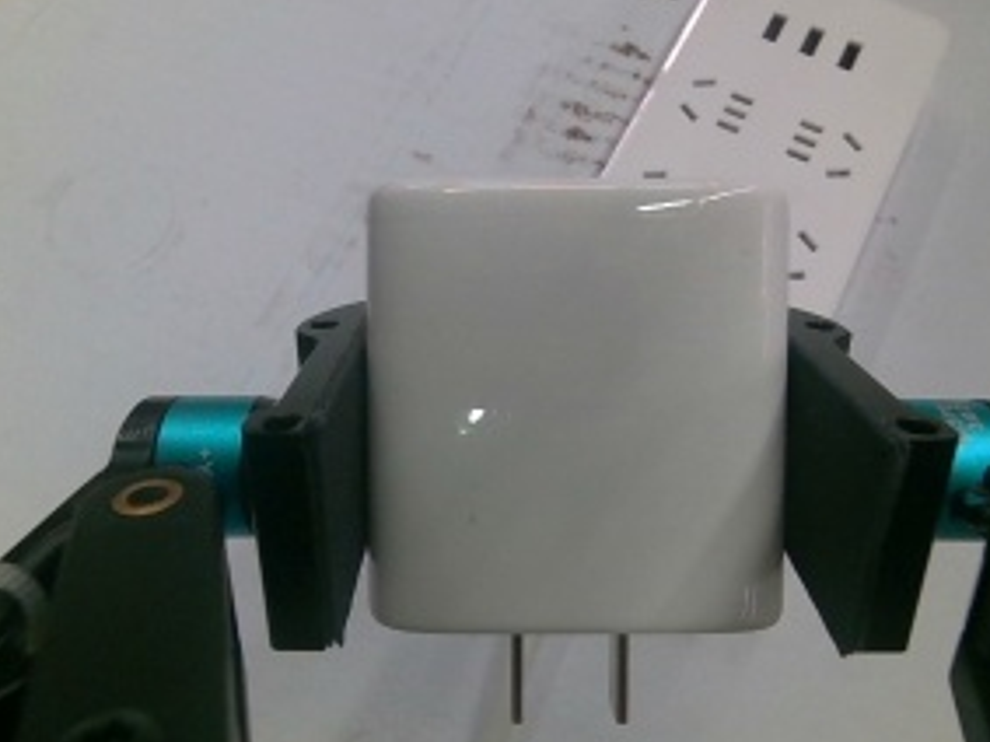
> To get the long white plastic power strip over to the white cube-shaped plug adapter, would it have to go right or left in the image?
left
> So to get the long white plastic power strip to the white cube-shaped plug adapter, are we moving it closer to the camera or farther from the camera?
closer
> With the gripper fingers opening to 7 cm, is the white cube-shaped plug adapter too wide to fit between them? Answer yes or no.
no
